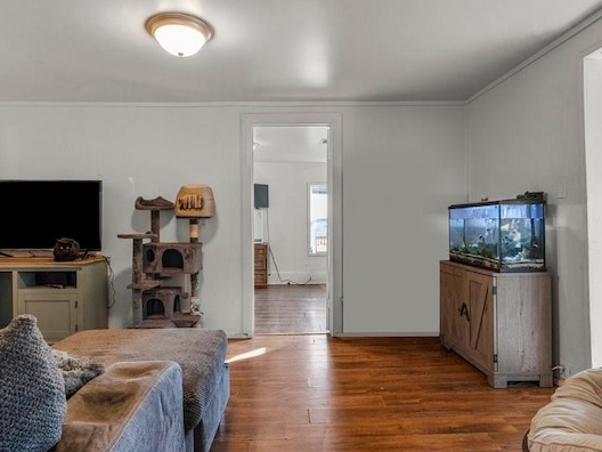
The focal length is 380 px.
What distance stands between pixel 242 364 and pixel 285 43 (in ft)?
7.71

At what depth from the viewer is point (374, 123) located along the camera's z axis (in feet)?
12.1

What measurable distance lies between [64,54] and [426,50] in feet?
8.21

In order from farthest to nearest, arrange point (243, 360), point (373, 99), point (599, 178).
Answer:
point (373, 99)
point (243, 360)
point (599, 178)

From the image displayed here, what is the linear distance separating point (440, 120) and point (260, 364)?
283 cm

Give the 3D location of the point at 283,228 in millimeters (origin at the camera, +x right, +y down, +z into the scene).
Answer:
(-331, 56, 6986)

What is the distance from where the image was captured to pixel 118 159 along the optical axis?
3601 millimetres

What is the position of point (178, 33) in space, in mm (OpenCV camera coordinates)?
(-706, -1105, 2173)

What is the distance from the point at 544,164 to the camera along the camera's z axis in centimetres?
266

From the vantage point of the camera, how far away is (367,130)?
12.1 feet

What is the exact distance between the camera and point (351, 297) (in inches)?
145

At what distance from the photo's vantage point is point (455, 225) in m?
3.23

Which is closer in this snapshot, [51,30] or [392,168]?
[51,30]

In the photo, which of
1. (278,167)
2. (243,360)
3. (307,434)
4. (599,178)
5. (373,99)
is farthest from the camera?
(278,167)

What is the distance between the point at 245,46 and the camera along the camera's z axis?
2.51 metres

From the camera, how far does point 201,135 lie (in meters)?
3.65

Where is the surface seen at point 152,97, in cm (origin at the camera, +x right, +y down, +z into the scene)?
(-137, -118, 347)

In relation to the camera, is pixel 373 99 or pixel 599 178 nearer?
pixel 599 178

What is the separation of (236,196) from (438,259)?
208 centimetres

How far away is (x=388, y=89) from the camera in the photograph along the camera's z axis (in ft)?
11.0

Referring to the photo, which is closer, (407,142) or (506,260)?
(506,260)

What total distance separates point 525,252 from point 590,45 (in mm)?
1302

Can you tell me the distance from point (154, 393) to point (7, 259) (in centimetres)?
304
